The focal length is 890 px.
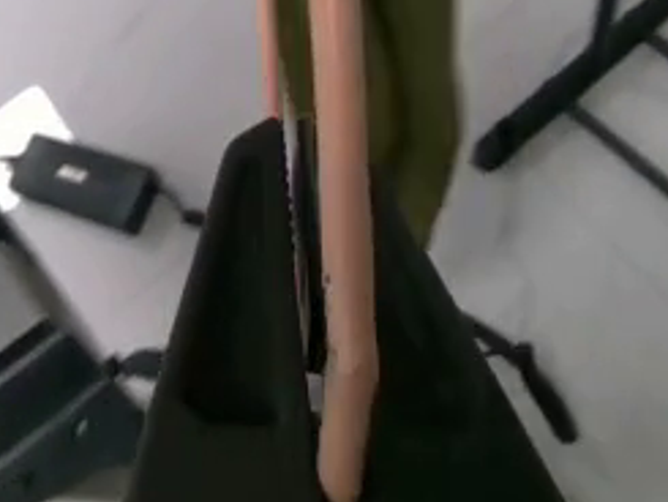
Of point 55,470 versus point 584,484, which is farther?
point 584,484

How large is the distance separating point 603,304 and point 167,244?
22.03 inches

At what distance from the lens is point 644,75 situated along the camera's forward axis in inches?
46.97

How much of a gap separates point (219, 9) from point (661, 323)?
742 mm

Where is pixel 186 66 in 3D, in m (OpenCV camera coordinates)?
(-0.221, -0.274, 1.283)

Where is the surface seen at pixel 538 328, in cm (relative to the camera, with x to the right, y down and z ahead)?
(24.0, 9.1, 111.8)

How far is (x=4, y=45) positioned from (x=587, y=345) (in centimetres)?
95.2

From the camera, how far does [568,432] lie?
3.531 ft

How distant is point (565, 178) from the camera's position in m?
1.168

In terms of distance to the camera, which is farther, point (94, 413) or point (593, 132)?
point (593, 132)

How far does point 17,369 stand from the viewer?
0.401 m

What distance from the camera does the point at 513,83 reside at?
3.991ft

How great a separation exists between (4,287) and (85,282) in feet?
2.682

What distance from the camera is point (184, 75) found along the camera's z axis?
4.201 feet

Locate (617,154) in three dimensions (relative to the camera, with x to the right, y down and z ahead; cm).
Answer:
(35.1, -12.4, 116.0)

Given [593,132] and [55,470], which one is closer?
[55,470]

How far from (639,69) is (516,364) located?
16.61 inches

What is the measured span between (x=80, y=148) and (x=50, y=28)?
0.252m

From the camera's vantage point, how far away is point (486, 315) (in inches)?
44.58

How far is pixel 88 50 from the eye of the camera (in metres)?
1.308

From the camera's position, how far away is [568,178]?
1167 mm
